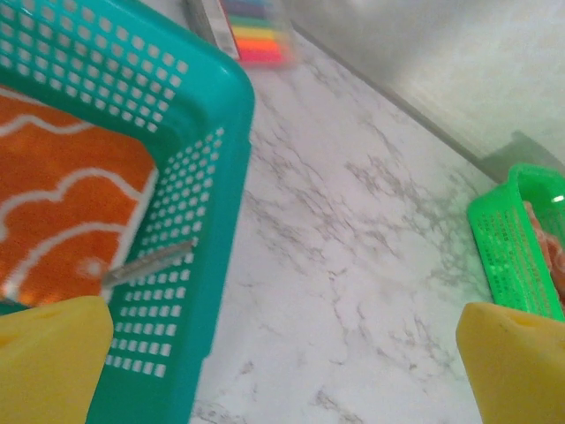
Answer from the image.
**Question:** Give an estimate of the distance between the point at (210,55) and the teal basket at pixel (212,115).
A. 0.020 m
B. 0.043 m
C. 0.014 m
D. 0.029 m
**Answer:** B

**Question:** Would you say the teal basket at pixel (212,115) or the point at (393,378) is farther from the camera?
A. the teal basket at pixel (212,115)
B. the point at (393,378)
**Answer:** B

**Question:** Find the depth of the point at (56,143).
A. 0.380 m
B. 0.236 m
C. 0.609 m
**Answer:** B

